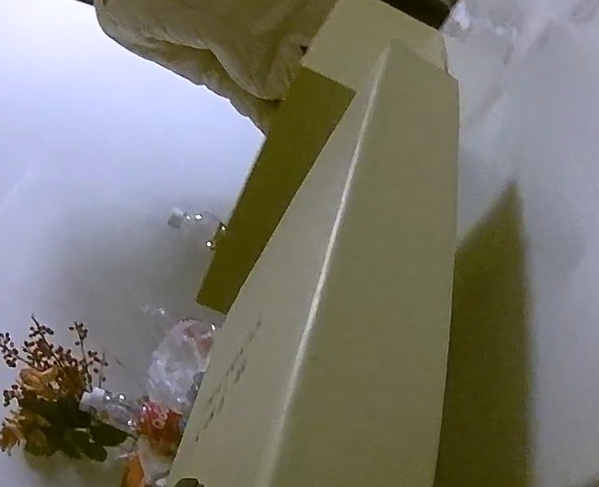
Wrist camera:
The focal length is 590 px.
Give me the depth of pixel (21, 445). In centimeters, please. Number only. 96.2
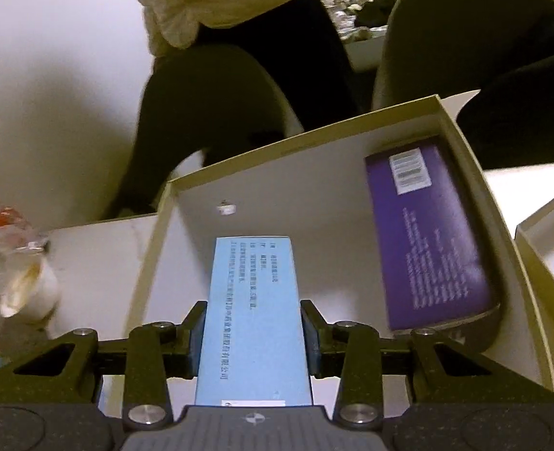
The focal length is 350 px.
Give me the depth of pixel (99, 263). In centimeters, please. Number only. 49.7
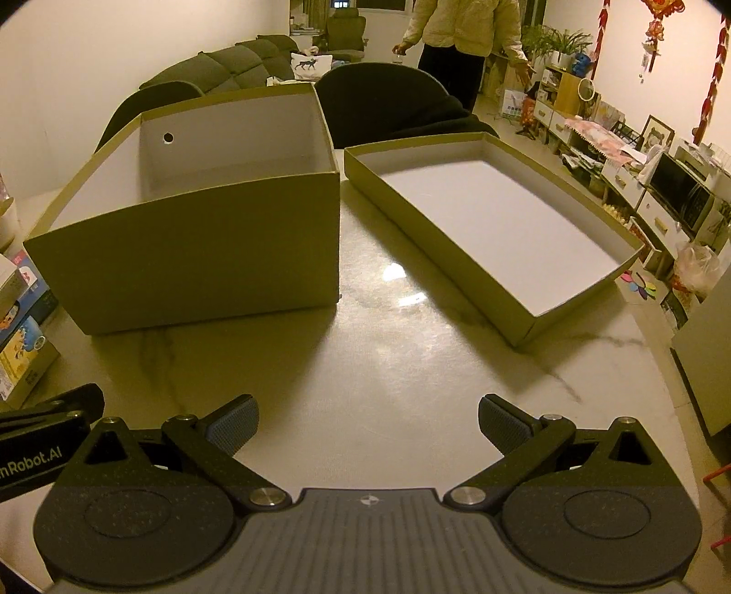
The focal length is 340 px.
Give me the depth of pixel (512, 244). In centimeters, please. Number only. 34.1
